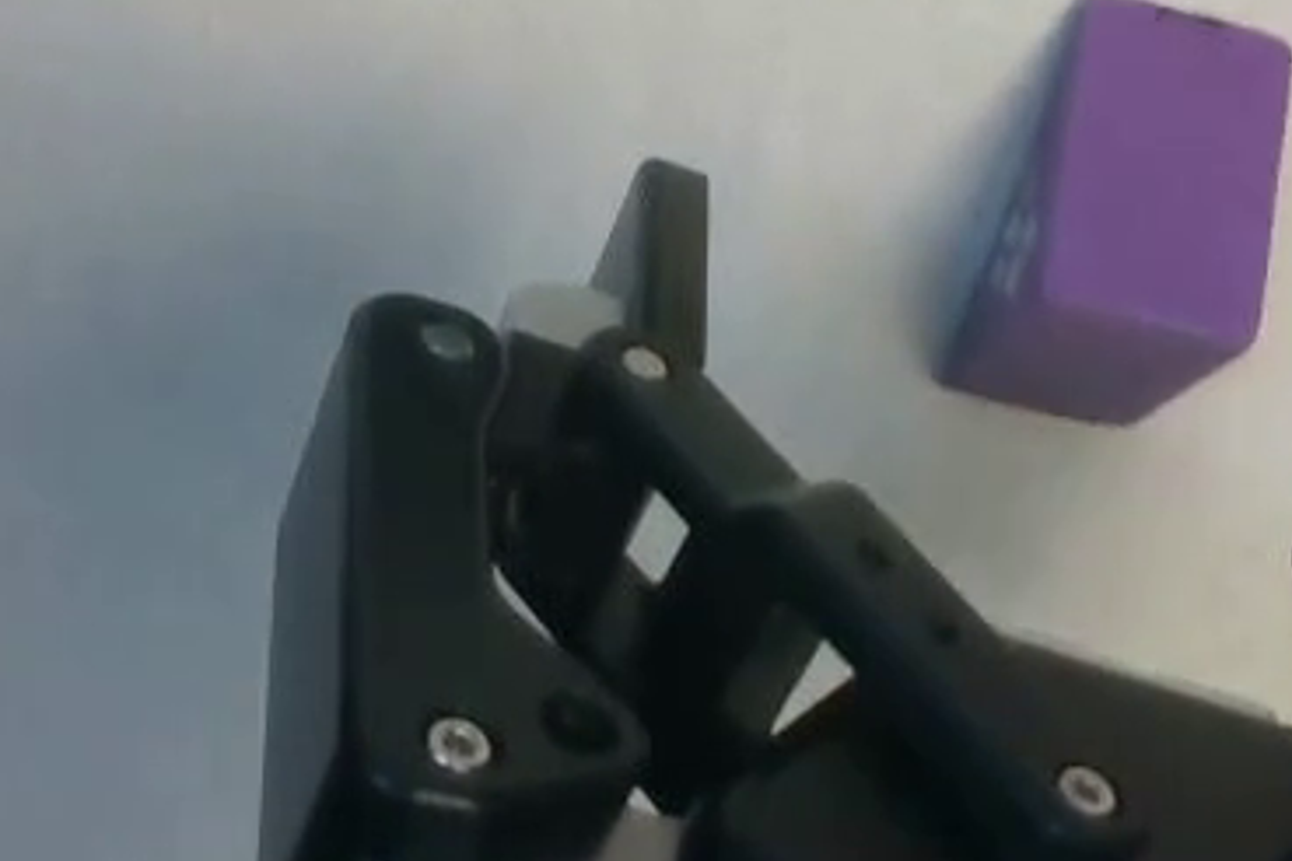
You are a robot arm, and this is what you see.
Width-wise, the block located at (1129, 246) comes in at 34 mm.
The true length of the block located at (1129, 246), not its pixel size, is 57 mm.
